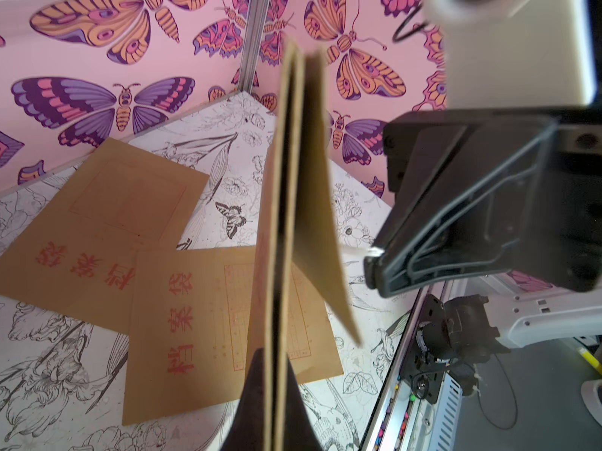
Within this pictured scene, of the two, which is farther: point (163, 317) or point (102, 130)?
point (102, 130)

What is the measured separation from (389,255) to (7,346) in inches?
19.65

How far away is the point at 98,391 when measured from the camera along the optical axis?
0.320 metres

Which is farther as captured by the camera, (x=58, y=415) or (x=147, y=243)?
(x=147, y=243)

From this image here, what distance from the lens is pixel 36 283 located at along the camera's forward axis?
0.346m

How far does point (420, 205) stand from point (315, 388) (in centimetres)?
41.1

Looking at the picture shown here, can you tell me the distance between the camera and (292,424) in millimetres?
63

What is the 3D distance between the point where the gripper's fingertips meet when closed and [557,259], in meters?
0.134

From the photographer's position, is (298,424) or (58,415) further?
(58,415)

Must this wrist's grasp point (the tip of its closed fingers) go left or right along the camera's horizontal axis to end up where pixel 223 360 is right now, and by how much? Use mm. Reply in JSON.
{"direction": "left", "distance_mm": 115}

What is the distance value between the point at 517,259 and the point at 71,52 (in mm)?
618

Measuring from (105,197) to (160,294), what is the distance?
0.712ft

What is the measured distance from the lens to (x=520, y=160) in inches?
4.40

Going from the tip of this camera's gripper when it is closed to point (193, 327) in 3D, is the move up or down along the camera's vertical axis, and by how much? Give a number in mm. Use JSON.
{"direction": "down", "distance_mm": 108}

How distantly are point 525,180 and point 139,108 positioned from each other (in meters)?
0.678

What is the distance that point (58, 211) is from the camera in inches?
15.96

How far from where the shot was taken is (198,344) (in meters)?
0.394

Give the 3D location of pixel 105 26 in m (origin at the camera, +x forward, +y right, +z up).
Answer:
(0.399, -0.342, 0.327)

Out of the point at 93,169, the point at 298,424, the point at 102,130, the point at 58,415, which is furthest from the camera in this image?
the point at 102,130

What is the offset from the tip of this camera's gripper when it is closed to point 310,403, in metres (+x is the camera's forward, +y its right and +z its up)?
(0.321, 0.024, -0.219)

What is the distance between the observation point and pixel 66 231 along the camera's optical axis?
39.5 centimetres

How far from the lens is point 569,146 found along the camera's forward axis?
118mm

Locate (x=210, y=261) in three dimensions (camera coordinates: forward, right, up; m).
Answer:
(0.468, -0.176, -0.065)

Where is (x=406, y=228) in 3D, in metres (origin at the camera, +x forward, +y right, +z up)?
(0.111, 0.043, -0.001)

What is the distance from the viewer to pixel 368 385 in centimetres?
46.8

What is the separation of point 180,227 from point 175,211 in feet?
0.121

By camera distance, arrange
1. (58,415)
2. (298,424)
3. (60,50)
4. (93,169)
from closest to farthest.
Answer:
(298,424)
(58,415)
(60,50)
(93,169)
